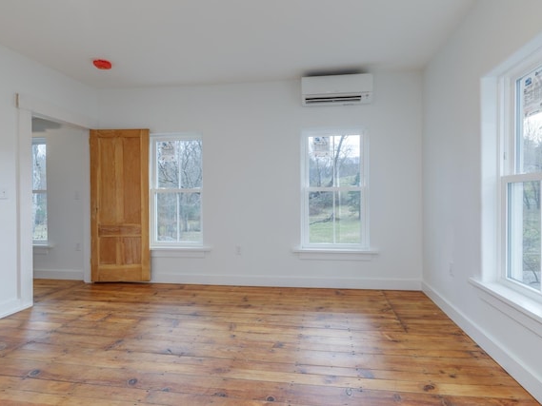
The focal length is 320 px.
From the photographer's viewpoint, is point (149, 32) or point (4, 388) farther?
point (149, 32)

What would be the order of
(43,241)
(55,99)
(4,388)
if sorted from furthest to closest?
(43,241) > (55,99) > (4,388)

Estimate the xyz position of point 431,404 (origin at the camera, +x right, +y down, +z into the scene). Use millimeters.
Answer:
(872, 1096, 1764)

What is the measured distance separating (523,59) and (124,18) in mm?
2940

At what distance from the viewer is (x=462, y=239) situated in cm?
279

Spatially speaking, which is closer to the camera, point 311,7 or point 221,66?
point 311,7

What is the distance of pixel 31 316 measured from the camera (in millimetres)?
3080

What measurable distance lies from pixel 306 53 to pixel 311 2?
2.81ft

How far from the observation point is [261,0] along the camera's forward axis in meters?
2.41

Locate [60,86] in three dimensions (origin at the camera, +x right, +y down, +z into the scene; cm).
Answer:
(-250, -139, 375)

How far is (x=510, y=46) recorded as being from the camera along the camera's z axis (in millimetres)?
2058

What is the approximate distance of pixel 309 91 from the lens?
3.78 metres

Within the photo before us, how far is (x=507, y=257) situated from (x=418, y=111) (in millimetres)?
2129

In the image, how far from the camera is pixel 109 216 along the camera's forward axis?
4.21 metres

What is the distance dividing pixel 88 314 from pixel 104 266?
3.91 ft

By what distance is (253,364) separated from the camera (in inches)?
85.7

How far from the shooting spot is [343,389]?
1901 mm

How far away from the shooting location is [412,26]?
283cm

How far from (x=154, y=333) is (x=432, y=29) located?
360 centimetres

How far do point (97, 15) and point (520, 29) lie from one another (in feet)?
9.85

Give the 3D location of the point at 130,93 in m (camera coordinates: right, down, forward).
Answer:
(-1.90, -1.49, 4.32)

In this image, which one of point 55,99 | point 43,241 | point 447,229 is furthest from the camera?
point 43,241

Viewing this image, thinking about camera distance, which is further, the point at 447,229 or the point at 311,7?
the point at 447,229
